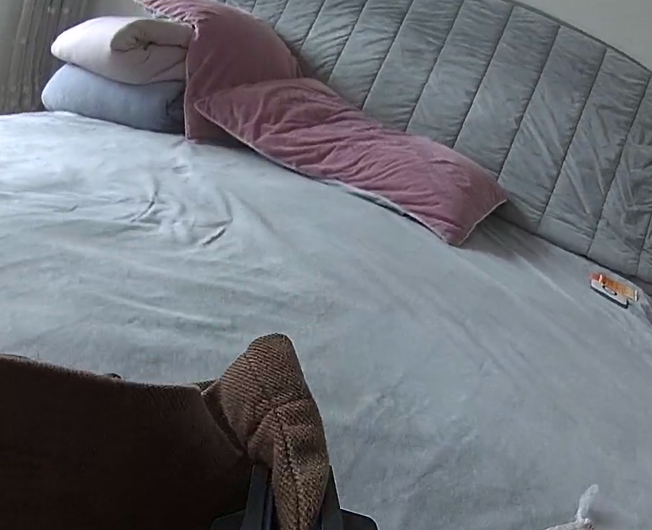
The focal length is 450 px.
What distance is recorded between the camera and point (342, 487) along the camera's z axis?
0.206m

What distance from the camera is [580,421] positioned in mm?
341

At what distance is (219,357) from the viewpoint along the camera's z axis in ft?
0.925

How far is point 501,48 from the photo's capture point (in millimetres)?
1020

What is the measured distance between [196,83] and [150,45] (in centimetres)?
15.8

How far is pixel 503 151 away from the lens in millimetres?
1038

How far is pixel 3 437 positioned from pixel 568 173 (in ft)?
3.771

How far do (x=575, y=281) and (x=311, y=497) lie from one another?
35.28 inches

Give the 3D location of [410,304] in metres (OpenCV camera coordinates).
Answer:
(0.086, 0.038, 0.447)

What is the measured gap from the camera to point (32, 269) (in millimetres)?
316

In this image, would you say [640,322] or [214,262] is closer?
[214,262]

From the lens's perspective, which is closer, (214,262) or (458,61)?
(214,262)

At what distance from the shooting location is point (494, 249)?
788mm

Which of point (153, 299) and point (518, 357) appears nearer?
point (153, 299)

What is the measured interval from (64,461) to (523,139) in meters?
1.135

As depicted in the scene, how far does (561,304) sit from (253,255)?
49.4 centimetres

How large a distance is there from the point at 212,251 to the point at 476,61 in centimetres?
96.2

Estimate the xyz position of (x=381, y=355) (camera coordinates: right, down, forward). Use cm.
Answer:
(4.4, 7.0, 34.2)

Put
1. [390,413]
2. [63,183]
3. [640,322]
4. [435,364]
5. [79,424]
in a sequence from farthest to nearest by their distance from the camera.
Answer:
[640,322] > [63,183] > [435,364] > [390,413] > [79,424]

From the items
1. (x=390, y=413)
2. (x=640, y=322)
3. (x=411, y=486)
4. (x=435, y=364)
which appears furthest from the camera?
(x=640, y=322)

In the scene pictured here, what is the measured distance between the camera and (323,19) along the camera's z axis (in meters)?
1.227

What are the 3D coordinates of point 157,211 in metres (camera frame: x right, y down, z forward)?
(-0.198, -0.070, 0.504)

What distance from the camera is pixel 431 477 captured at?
0.231m
